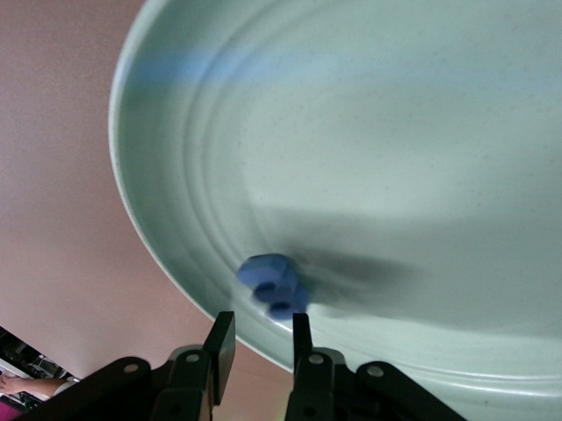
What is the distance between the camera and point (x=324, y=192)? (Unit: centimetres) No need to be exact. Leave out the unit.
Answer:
12
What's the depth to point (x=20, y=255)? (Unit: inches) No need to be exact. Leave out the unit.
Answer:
12
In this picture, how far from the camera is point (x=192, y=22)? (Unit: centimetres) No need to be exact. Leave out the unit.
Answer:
8
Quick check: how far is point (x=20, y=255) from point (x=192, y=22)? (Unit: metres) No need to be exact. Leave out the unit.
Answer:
0.33
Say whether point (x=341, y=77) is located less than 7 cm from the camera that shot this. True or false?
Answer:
False.
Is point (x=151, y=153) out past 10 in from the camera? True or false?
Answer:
False.
